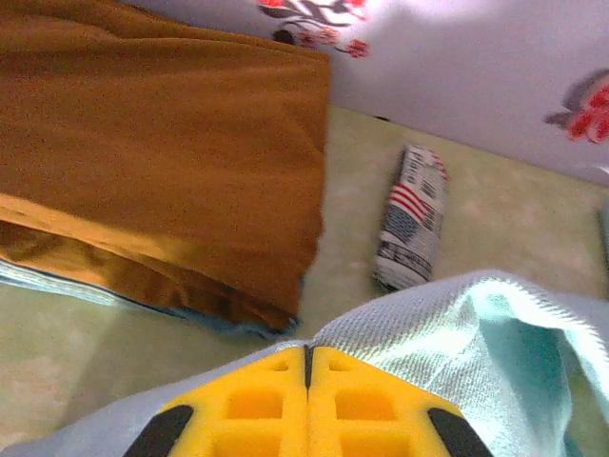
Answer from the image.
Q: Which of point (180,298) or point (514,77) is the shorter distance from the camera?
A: Point (180,298).
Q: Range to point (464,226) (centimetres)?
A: Approx. 39.4cm.
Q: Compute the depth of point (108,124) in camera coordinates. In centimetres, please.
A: Approx. 27.5cm.
